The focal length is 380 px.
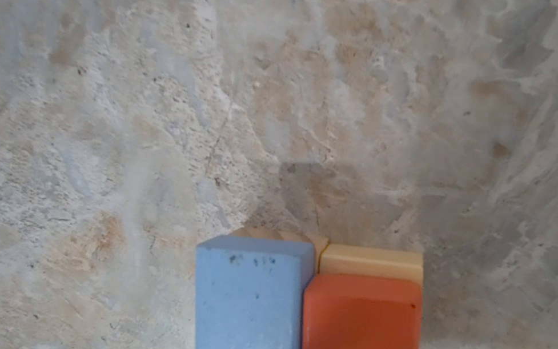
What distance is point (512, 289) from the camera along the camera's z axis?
105mm

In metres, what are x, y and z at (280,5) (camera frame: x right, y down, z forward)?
(0.002, -0.048, 0.124)

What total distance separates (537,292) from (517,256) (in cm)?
1.2

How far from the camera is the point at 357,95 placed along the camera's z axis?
11.8 centimetres

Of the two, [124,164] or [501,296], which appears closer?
[501,296]

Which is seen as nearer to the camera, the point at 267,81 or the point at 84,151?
the point at 267,81

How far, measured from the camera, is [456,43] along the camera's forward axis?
4.22 inches

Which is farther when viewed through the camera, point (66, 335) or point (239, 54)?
point (66, 335)

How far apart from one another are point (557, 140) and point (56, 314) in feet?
0.596

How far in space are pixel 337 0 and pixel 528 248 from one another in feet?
0.300

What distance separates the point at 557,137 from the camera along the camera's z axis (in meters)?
0.099

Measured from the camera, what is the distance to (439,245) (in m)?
0.112

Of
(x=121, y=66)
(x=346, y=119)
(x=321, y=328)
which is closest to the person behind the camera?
(x=321, y=328)

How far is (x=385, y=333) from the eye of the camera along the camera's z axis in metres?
0.091

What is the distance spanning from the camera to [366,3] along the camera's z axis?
0.378ft

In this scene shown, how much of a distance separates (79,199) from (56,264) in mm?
25

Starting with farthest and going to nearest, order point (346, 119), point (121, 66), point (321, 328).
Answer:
1. point (121, 66)
2. point (346, 119)
3. point (321, 328)

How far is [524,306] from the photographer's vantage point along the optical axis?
104 millimetres

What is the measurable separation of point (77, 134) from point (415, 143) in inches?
4.56

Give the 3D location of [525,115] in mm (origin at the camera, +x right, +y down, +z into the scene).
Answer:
(72, -16, 102)

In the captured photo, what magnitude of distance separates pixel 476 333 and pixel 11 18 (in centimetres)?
18.4

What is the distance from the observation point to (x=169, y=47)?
0.451 feet

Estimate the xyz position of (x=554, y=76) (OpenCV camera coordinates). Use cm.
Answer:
(7.9, -2.7, 9.8)
